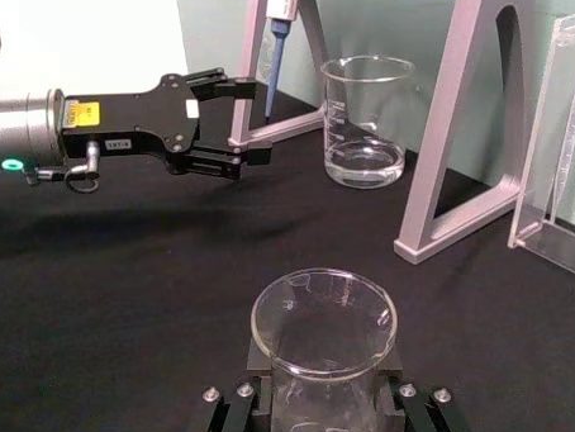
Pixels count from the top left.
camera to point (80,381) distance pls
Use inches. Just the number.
12.7
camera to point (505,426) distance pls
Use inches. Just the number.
11.0
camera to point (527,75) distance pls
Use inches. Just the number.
15.4
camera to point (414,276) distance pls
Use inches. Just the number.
15.4
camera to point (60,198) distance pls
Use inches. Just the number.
20.6
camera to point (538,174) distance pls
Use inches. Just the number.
15.3
